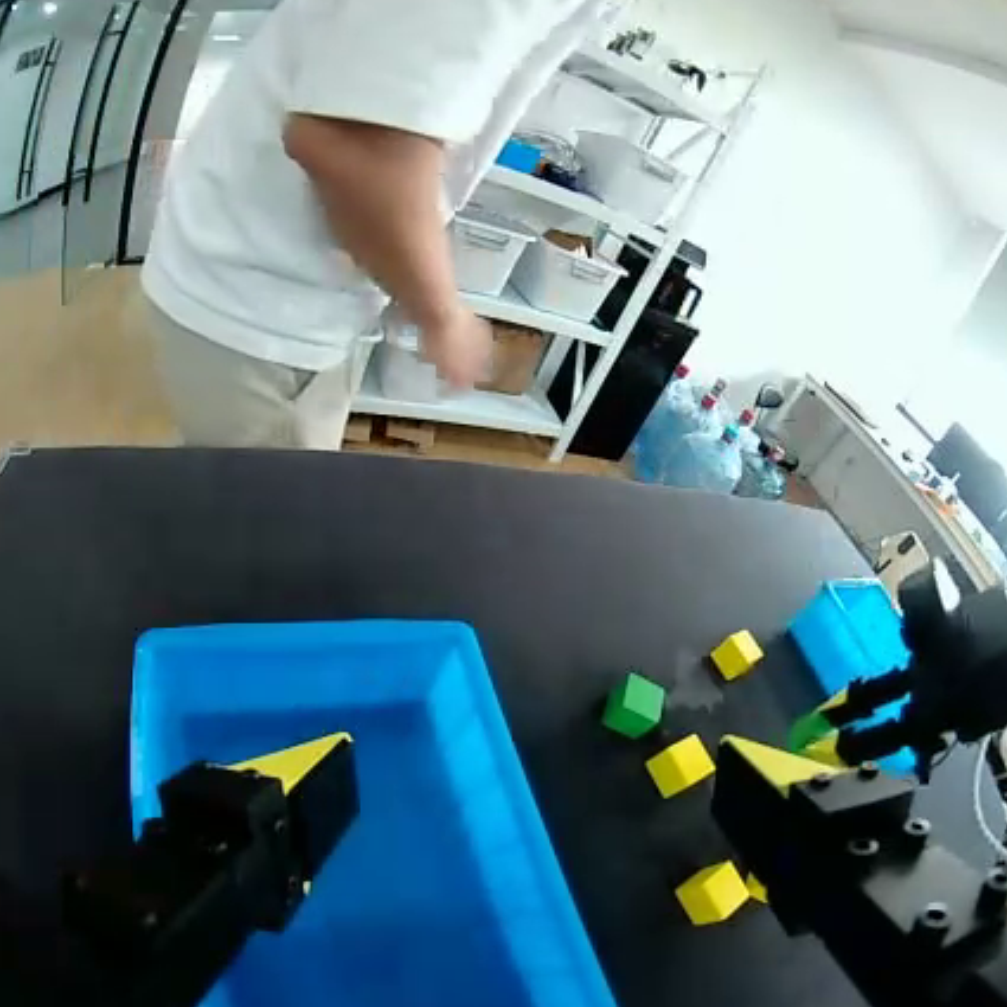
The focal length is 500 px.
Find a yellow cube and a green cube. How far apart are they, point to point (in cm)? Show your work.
Yellow cube: pixel (683, 764), depth ≈ 29.8 cm
Green cube: pixel (636, 707), depth ≈ 31.6 cm
Gap in the image plane ≈ 4.7 cm
Depth gap = 31.6 - 29.8 = 1.8 cm
Straight-line distance = √(gap in the image plane² + depth gap²) = √(4.7² + 1.8²) = 5.0 cm
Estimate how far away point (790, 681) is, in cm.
44.8
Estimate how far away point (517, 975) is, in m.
0.195
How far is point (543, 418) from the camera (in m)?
1.771
